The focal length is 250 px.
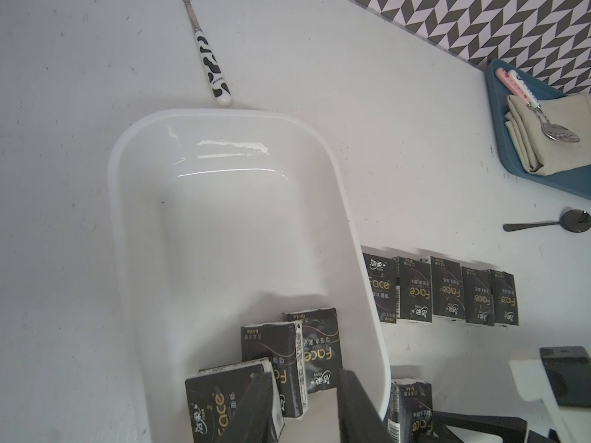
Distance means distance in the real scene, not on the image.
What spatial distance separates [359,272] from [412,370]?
0.15m

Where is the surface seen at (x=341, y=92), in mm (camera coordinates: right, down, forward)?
(61, -161, 341)

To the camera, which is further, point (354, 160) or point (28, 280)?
point (354, 160)

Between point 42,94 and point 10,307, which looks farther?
point 42,94

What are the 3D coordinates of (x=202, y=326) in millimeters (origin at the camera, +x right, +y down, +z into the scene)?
(-79, 84, 204)

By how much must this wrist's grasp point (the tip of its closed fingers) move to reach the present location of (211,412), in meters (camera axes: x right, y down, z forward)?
(-0.057, 0.075, 0.077)

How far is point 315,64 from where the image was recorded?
33.5cm

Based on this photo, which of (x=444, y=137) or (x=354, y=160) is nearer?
(x=354, y=160)

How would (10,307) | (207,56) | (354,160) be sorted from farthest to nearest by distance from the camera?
(354,160), (207,56), (10,307)

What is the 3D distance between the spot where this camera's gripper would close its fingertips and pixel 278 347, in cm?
10.4

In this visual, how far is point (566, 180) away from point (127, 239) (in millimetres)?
702

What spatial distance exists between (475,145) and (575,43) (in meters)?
0.30

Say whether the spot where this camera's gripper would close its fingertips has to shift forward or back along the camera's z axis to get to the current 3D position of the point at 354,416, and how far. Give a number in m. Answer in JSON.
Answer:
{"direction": "back", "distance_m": 0.026}

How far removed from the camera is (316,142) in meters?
0.22

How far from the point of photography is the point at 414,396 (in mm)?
244

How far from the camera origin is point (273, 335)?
19.3cm

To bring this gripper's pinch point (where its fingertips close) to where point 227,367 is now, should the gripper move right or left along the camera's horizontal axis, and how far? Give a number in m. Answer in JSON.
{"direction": "left", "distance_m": 0.046}

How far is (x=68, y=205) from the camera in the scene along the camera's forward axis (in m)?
0.19

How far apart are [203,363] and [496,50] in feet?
2.25

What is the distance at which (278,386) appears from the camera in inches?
7.30

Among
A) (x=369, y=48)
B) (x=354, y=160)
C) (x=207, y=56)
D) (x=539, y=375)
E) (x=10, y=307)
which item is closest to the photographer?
(x=10, y=307)

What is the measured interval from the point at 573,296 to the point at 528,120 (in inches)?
11.32

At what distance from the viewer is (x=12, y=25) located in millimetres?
207

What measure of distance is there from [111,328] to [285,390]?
14.0 cm

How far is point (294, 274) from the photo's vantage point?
246 millimetres

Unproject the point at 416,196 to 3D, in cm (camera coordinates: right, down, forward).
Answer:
(16.2, -3.1, 34.5)

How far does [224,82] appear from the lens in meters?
0.26
